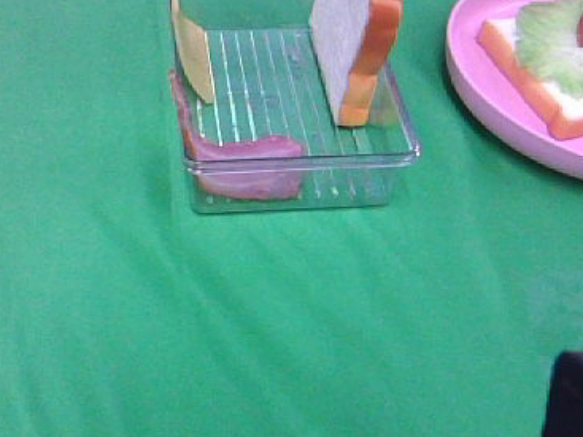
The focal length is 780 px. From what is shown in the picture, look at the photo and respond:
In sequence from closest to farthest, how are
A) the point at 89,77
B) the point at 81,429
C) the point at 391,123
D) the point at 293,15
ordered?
the point at 81,429, the point at 391,123, the point at 89,77, the point at 293,15

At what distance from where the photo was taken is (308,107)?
524 mm

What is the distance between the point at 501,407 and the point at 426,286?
0.075 m

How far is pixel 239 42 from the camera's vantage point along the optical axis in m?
0.559

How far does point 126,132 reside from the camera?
49.0cm

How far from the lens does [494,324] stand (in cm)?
43.1

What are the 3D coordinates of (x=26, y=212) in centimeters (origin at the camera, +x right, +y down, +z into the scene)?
(-15.3, -0.4, 44.2)

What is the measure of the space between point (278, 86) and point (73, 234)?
180 millimetres

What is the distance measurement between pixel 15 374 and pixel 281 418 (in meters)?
0.132

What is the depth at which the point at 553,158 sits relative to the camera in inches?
19.35

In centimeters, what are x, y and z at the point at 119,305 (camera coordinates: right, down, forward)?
(-9.1, 4.6, 41.0)

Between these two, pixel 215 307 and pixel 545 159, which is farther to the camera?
pixel 545 159

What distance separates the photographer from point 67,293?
0.411 m

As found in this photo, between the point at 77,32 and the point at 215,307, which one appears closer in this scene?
the point at 215,307

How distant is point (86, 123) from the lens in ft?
1.612

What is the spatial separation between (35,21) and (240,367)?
0.308 metres

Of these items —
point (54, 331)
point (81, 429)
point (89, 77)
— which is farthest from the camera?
point (89, 77)

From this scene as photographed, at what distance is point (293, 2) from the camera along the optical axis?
569 millimetres

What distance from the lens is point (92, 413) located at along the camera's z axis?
14.59 inches

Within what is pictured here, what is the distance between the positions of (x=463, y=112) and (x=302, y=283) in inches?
7.30

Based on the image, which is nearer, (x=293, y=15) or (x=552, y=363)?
(x=552, y=363)

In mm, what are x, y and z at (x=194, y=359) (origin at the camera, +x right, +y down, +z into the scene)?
(-49, 72, 395)

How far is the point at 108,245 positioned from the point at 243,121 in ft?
0.425
